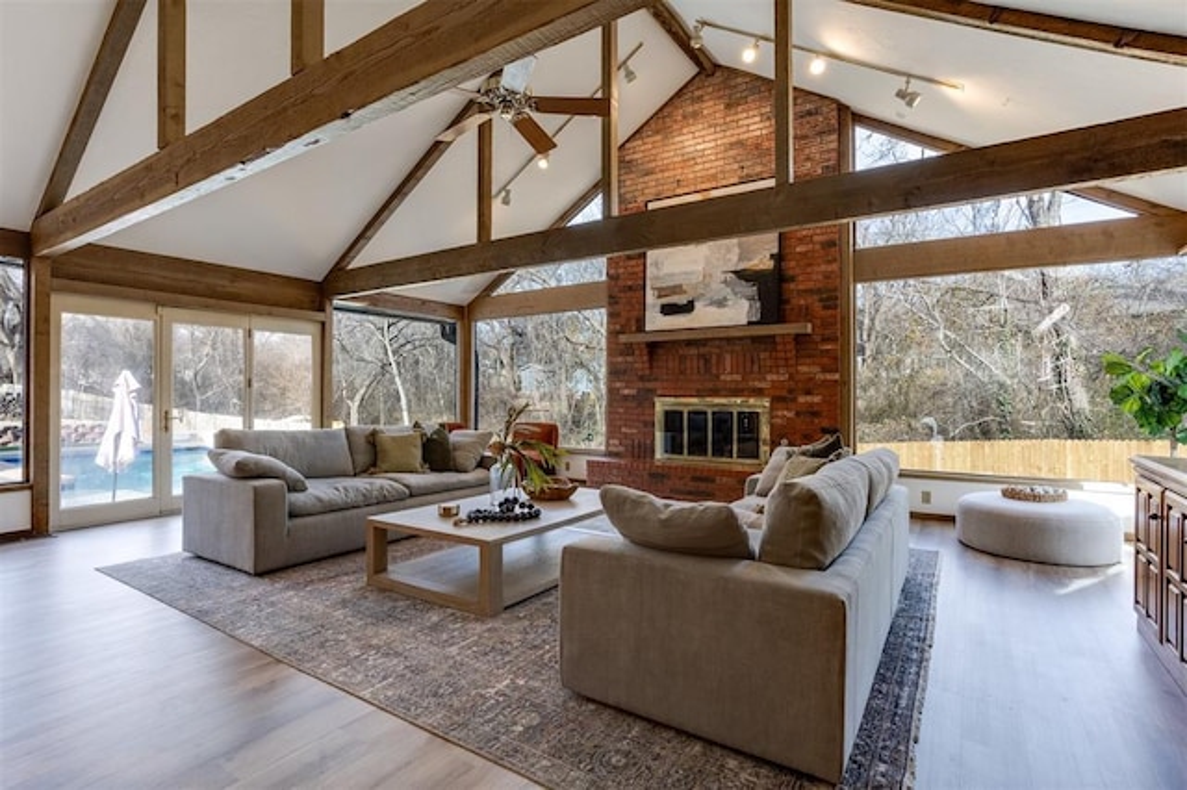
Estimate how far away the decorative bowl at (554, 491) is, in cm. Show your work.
Opposite edges: (524, 489), (577, 489)
True span ≈ 35.7 cm
Span in pixels = 577 − 524 = 53 px
Focal length ≈ 610 px
Depth = focal length × true span / span in pixels = 610 × 35.7 / 53 = 410.9 cm
